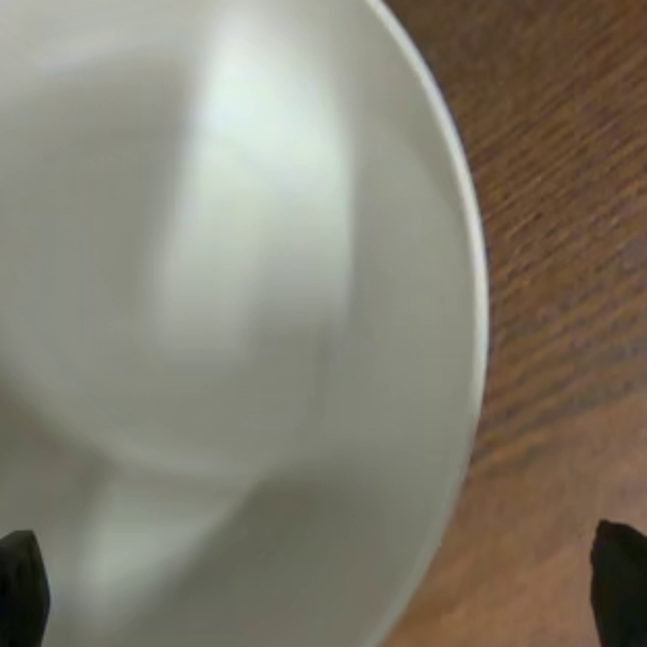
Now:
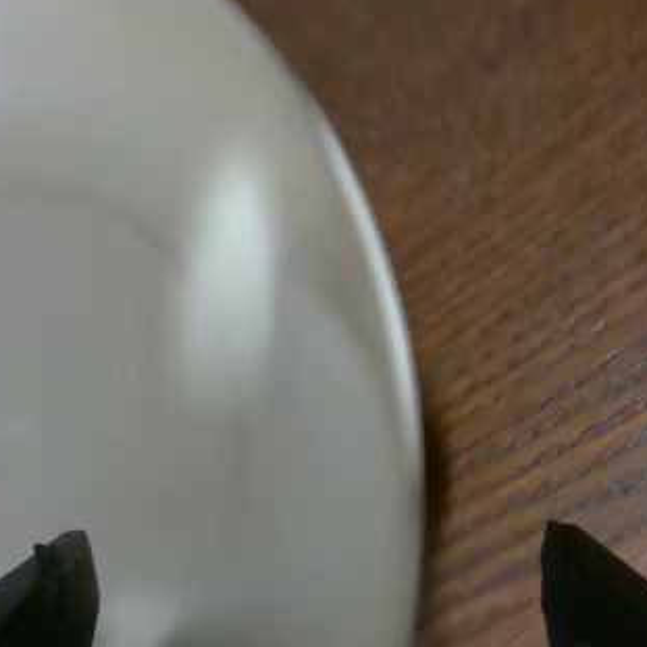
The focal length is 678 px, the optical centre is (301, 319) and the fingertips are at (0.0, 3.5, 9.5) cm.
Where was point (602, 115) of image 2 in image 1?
[619, 55]
